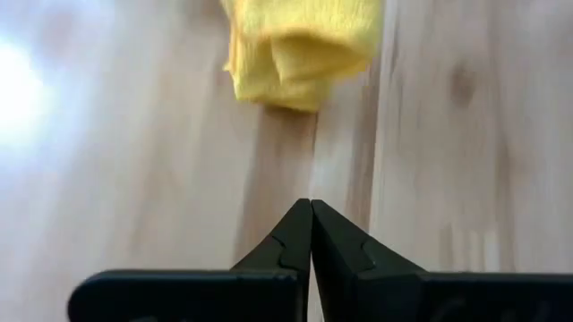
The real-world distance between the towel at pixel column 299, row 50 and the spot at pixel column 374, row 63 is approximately 9.6cm.
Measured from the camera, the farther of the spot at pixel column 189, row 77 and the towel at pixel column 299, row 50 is the spot at pixel column 189, row 77.
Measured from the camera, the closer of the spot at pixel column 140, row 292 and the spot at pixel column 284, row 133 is the spot at pixel column 140, row 292.
